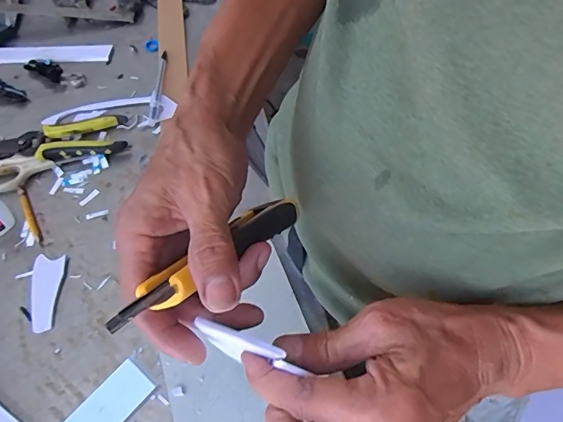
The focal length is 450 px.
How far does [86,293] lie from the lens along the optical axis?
44.7 centimetres

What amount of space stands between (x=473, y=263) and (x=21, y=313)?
414 millimetres

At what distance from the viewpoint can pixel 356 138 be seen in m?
0.261

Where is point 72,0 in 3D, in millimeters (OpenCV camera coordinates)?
(-337, -339, 718)

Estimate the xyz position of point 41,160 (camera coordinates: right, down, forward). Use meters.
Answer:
(-0.286, -0.060, 0.530)

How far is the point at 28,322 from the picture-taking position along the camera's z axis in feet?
1.414

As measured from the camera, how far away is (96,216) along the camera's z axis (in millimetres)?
499

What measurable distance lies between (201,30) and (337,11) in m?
0.475

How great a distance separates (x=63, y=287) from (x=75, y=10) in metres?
0.481

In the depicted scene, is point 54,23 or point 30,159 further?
point 54,23

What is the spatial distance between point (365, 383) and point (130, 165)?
418 mm

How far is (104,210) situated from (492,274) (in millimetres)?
410

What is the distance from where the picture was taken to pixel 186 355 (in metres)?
0.240

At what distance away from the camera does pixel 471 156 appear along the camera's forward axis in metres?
0.217

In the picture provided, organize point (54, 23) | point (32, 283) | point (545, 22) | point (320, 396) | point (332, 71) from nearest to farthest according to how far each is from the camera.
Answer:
point (545, 22)
point (320, 396)
point (332, 71)
point (32, 283)
point (54, 23)

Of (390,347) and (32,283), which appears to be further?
(32,283)

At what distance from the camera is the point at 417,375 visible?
21.1 cm

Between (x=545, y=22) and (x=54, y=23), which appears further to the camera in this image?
(x=54, y=23)

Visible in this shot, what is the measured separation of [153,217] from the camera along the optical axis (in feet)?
0.799

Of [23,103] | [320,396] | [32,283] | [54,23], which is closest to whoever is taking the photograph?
[320,396]

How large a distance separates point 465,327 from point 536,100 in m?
0.116

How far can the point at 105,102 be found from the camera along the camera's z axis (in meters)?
0.600

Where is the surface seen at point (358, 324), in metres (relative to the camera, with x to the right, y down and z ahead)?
(0.041, 0.061, 0.238)
